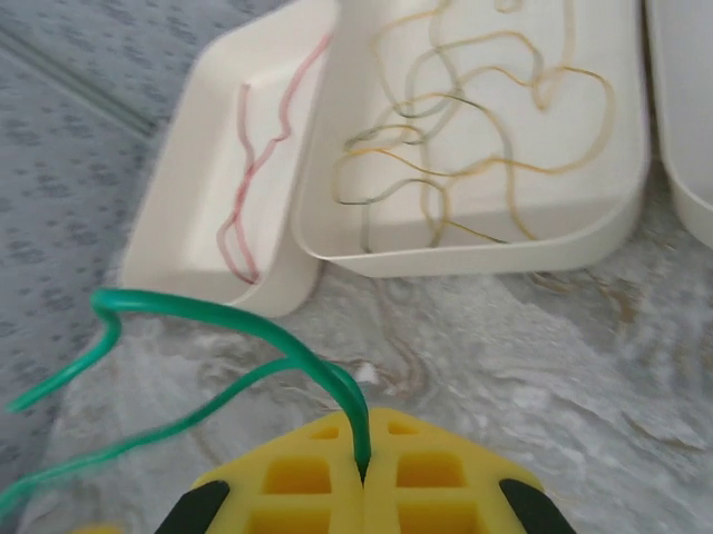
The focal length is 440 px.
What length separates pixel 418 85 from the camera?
444mm

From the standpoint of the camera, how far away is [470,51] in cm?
42.1

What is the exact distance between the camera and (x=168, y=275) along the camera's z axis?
544mm

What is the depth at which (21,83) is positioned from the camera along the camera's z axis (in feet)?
2.21

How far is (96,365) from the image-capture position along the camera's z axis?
0.62 metres

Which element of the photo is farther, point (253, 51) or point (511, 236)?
point (253, 51)

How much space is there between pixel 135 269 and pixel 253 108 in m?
0.27

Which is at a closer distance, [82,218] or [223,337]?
[223,337]

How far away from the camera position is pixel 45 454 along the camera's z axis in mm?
614

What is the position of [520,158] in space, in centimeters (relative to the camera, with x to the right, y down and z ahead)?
(13.2, -8.9, 35.2)

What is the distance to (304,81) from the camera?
0.56 m

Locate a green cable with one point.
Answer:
(228, 319)

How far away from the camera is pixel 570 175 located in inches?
12.79

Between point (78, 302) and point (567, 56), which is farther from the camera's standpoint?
point (78, 302)

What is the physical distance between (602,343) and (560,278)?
0.170 ft

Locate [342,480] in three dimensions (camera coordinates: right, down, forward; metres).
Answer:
(-0.002, 0.032, 0.064)

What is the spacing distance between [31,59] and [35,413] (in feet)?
1.81

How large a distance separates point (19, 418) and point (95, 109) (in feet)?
1.72
